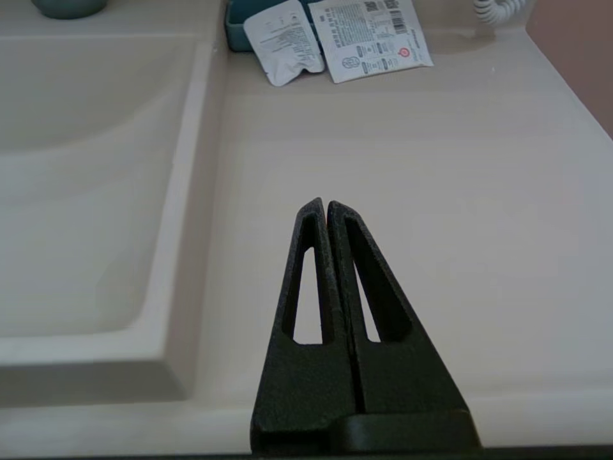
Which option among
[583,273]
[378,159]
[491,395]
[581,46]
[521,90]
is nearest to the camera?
[491,395]

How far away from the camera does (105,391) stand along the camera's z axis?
233 millimetres

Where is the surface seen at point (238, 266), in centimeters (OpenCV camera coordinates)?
(-5.1, 2.7, 30.6)

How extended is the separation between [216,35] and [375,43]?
0.571ft

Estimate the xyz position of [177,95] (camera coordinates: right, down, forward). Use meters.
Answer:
(-0.131, -0.137, 0.412)

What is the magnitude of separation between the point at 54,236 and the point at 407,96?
0.378 metres

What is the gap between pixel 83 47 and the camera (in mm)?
399

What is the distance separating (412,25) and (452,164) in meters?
0.197

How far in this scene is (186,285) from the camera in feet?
0.846

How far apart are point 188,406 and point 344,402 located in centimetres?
20.5

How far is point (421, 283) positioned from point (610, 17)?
53.3cm

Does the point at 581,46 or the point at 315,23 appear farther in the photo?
the point at 581,46

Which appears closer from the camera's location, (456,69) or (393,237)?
(393,237)

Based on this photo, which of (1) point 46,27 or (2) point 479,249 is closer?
(2) point 479,249

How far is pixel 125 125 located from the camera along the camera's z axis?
440 millimetres

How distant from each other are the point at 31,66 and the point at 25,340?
322 millimetres

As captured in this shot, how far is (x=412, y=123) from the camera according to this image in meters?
0.408

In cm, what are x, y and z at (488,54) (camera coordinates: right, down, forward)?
(21.6, -20.9, 48.8)

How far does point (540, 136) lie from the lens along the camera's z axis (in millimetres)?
398

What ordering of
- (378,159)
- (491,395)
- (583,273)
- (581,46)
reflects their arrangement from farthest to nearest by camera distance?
1. (581,46)
2. (378,159)
3. (583,273)
4. (491,395)

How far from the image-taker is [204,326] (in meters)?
0.277

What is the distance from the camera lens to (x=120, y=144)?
43.6 cm

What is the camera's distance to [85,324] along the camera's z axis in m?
0.314
